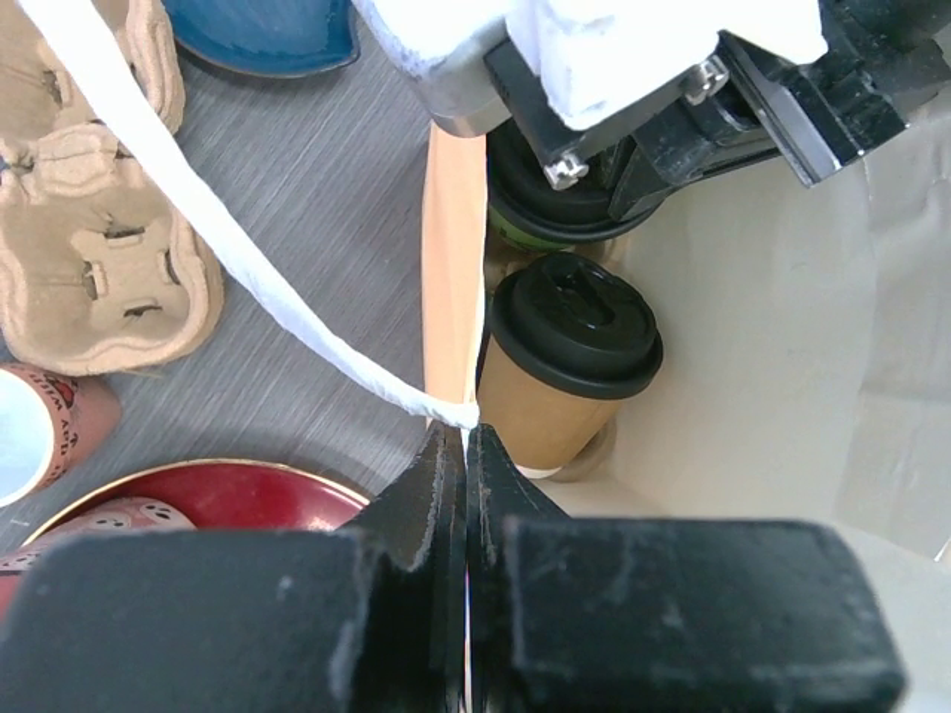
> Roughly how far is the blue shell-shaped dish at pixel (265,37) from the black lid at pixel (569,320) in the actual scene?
24.5 cm.
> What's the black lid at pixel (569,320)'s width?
8.4 cm.
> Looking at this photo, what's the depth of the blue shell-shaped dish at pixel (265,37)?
33.4 cm.
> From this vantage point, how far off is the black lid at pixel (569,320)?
26.6 cm.
